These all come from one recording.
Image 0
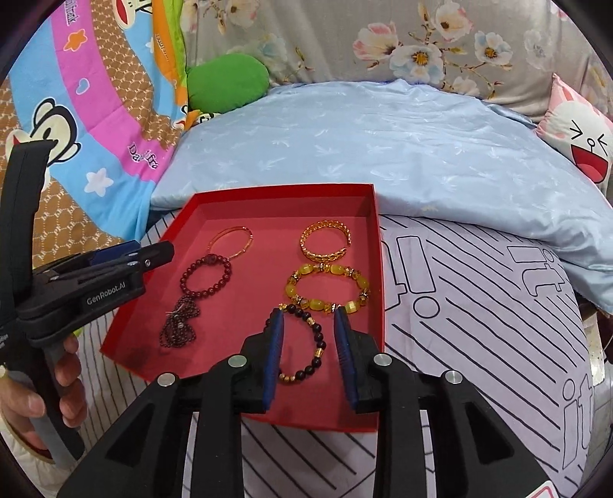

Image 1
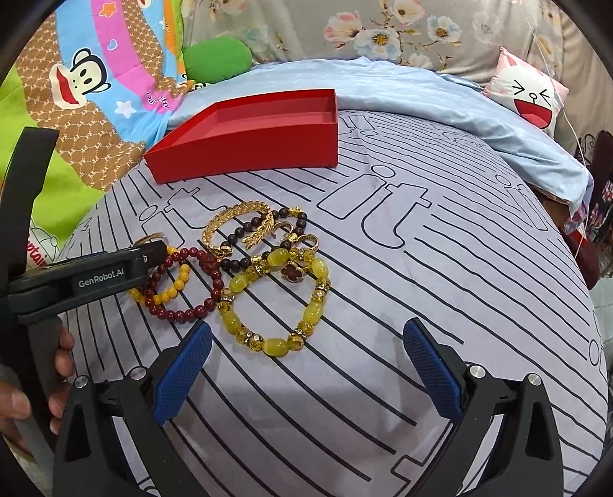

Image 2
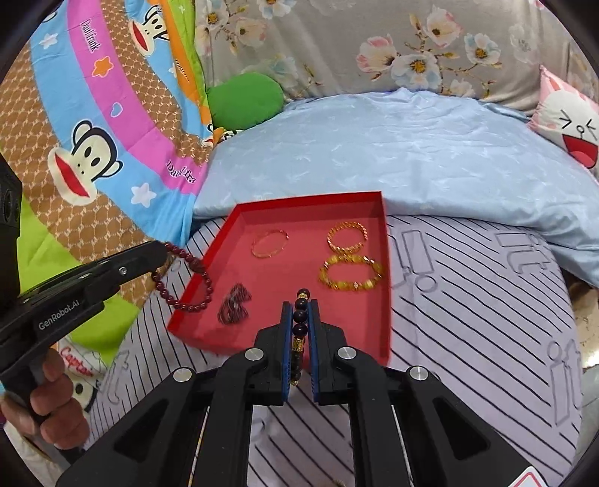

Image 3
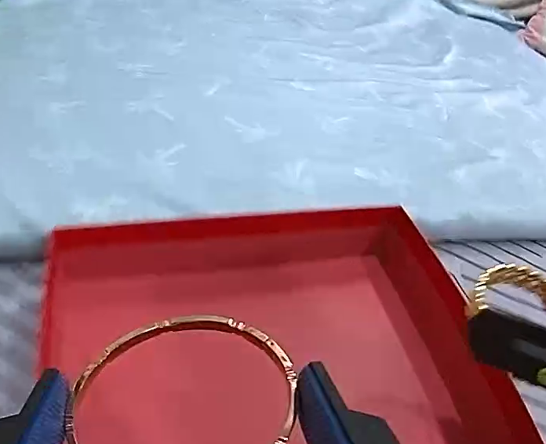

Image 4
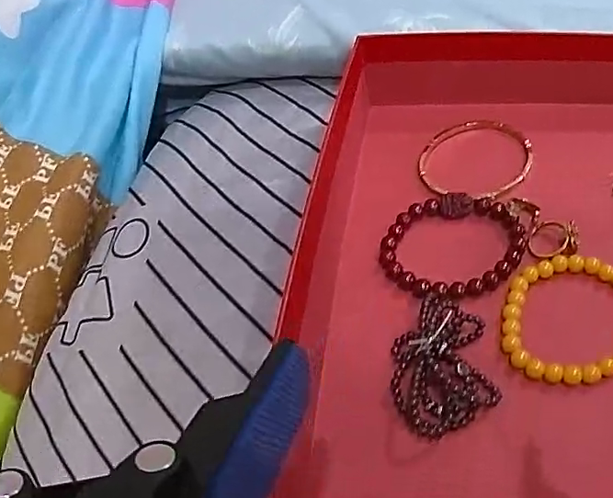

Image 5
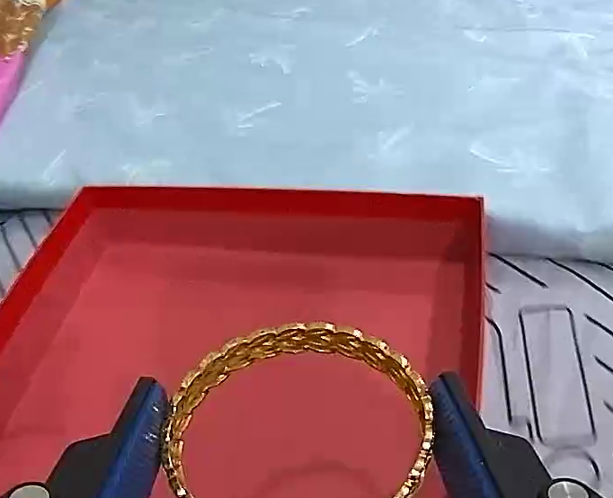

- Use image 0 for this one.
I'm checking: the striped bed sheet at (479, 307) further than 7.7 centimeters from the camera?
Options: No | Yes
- Yes
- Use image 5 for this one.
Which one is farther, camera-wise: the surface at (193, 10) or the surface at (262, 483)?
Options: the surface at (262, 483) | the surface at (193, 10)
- the surface at (193, 10)
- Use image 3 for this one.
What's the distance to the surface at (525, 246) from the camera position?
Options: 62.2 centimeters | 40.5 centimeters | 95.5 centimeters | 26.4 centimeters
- 40.5 centimeters
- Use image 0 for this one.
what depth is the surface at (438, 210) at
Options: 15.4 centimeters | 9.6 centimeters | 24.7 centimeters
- 24.7 centimeters
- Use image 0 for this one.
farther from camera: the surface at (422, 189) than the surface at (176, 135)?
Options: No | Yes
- No
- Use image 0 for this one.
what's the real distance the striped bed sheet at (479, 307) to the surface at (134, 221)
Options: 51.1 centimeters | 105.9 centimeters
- 51.1 centimeters
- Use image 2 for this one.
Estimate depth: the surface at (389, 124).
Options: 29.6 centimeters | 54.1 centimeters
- 54.1 centimeters
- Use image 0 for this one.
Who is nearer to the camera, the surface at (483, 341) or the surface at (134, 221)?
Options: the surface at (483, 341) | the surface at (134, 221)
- the surface at (483, 341)
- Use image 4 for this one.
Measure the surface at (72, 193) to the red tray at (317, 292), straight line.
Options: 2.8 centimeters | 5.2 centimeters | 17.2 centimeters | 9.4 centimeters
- 17.2 centimeters
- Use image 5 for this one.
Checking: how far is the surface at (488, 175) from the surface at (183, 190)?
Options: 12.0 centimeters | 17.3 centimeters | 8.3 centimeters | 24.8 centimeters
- 17.3 centimeters
